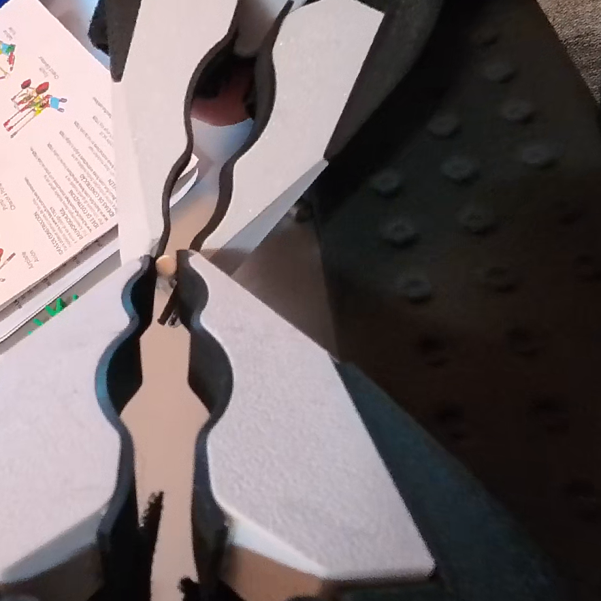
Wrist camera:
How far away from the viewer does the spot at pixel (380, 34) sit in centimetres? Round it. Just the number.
16
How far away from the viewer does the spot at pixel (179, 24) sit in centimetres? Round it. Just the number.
14
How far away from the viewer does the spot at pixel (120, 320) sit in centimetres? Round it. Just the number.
10
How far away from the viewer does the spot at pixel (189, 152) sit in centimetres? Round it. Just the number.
15
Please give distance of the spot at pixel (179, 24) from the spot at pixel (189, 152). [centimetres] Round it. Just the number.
3
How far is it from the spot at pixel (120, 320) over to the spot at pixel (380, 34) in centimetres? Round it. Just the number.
11
